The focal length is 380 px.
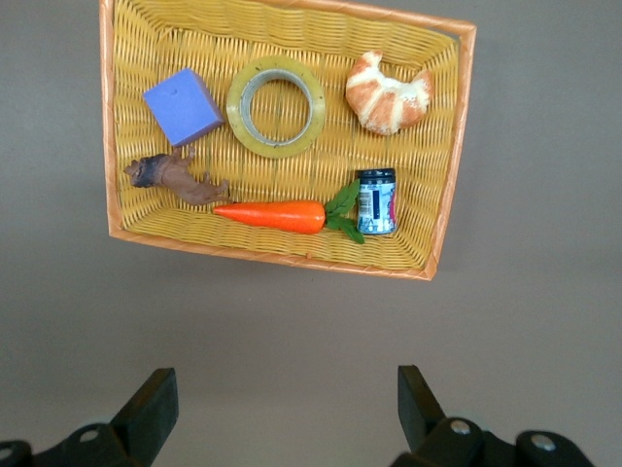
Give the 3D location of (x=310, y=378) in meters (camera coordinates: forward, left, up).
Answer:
(0.552, 0.004, -0.212)

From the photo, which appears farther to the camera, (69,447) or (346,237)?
(346,237)

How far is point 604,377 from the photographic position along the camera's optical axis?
1.794 ft

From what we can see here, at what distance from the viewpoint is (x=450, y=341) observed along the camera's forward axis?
53.8 cm

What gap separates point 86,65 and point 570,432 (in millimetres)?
852

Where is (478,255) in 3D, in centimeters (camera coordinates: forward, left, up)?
(51.0, -22.5, -2.8)

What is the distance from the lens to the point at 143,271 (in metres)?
0.520

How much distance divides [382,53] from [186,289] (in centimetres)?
39.5

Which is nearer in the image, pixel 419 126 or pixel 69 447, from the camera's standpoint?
pixel 69 447

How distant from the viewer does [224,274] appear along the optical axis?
52.0 cm

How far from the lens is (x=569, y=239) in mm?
503

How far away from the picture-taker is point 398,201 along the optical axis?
49.3 cm

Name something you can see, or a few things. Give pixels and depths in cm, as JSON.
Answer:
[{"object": "tape", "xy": [275, 106], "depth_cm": 47.1}]

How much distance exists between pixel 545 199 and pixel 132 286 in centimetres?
57.3

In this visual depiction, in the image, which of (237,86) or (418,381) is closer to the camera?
(418,381)

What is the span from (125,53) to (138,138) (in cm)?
9.2

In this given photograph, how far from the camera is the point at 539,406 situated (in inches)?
22.00

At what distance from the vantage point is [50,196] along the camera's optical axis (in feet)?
1.636
